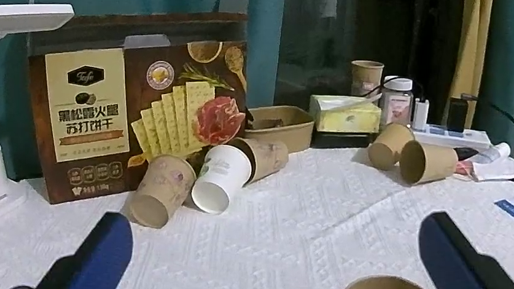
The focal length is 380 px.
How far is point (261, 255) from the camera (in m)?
0.42
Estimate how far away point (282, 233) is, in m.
0.46
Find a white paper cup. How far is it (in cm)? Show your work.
Pixel: (225, 172)
Opposite edges: (208, 212), (235, 147)
Size in pixels = √((235 - 208)² + (212 - 147)²) = 70 px
Actual size ≈ 10.0 cm
Depth = focal length · actual size / size in pixels = 380 · 10.0 / 70 = 54.3 cm
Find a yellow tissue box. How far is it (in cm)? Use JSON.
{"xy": [338, 114], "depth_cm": 70.3}
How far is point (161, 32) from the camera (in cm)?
50.3
